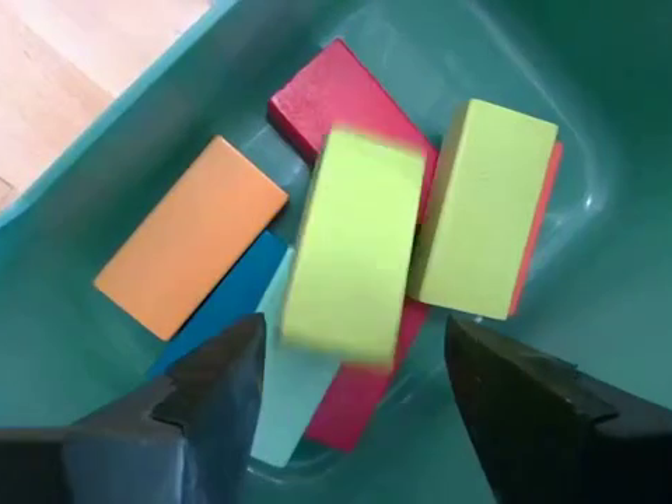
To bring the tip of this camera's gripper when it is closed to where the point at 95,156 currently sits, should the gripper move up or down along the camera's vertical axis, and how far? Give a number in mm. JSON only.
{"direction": "up", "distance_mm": 41}

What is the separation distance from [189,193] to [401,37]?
3.53 inches

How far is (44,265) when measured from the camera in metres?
0.119

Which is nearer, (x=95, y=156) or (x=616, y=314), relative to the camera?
(x=95, y=156)

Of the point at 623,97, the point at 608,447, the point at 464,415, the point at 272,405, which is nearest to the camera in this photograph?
the point at 608,447

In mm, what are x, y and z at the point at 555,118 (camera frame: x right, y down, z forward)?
(78, -48, 164)

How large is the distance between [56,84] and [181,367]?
0.120 meters

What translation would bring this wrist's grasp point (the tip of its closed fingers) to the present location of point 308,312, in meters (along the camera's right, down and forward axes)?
(-0.013, -0.003, 0.008)

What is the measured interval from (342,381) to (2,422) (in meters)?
0.090

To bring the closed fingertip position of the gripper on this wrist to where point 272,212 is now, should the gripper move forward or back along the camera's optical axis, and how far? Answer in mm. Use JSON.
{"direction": "forward", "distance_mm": 32}

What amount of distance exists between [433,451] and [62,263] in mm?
128

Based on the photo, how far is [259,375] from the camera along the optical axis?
0.095m

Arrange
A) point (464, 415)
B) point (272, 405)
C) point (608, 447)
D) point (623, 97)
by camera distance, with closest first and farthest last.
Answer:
1. point (608, 447)
2. point (464, 415)
3. point (272, 405)
4. point (623, 97)

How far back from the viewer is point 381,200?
4.85 inches

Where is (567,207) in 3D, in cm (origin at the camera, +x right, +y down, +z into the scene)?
(8.5, -1.6, 16.9)

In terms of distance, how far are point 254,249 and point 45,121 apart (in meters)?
0.083

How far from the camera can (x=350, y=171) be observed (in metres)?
0.122

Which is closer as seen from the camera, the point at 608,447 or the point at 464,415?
the point at 608,447

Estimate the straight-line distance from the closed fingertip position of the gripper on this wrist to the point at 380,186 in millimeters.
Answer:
40

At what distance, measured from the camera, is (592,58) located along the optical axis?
0.150m

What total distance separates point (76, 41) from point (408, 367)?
6.22 inches

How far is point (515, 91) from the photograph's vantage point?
163 mm

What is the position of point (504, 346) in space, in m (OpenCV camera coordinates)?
(0.031, 0.018, 0.085)

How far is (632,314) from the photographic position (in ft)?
0.454

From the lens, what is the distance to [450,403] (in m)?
0.155

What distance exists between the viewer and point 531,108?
163mm
